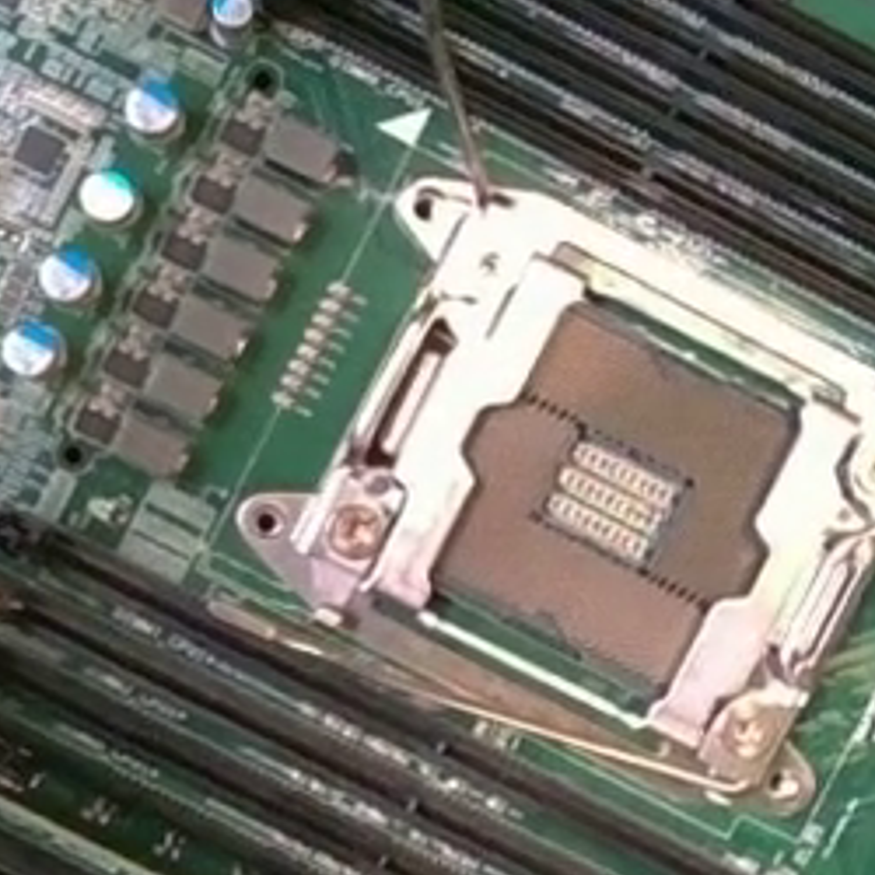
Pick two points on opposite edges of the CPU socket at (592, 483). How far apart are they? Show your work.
Physical span ≈ 8.4 cm
Edge pixels: (380, 375), (847, 614)
Span in the image = √((847 - 380)² + (614 - 375)²) = 525 px
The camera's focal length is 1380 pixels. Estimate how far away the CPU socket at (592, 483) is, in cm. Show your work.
Distance = focal length · physical span / span in the image = 1380 · 8.4 / 525 = 22.1 cm
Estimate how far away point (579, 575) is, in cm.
22.0
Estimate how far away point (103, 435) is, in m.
0.22
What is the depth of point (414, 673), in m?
0.22
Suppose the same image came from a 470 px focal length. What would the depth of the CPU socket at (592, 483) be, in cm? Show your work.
Distance = focal length · physical span / span in the image = 470 · 8.4 / 525 = 7.5 cm
